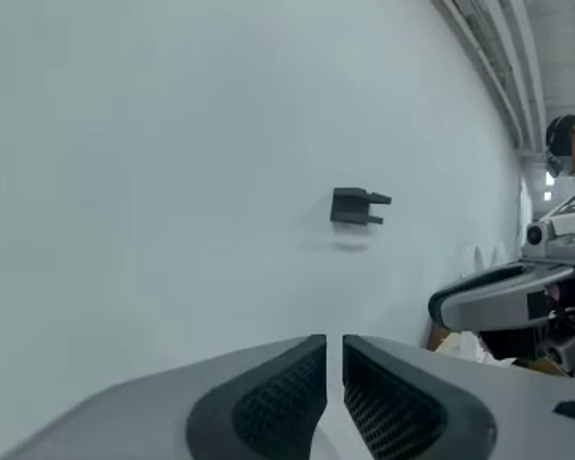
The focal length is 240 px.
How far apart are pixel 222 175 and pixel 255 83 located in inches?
9.74

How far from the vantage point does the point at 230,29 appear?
0.485 m

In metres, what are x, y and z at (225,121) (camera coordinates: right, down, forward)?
(-0.146, -0.242, 0.521)

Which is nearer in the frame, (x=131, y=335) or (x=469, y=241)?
(x=131, y=335)

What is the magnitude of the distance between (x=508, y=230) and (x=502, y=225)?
61.3cm

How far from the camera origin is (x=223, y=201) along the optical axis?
541 mm

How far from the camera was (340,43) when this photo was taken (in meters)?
0.668

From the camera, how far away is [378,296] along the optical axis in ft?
2.859

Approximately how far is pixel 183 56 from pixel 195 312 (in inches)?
21.99

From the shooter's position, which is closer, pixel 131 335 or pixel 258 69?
pixel 131 335

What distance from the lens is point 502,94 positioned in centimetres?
160.2

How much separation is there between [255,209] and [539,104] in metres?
3.179

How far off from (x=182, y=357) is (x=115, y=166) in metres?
0.422

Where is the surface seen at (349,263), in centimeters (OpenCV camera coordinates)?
(20.2, 11.2, 77.1)

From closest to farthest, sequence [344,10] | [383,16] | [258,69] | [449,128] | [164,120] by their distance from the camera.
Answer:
[164,120]
[258,69]
[344,10]
[383,16]
[449,128]

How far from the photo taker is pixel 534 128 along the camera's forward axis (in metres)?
2.013

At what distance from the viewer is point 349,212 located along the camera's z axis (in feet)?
2.362

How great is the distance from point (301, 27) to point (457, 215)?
136.0cm

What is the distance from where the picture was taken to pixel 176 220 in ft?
1.610

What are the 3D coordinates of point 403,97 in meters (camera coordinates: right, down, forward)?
(0.488, -0.582, 0.878)

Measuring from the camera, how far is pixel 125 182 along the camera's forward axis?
0.430 metres

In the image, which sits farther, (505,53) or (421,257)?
(505,53)

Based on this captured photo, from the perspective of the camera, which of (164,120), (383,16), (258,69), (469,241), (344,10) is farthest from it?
(469,241)
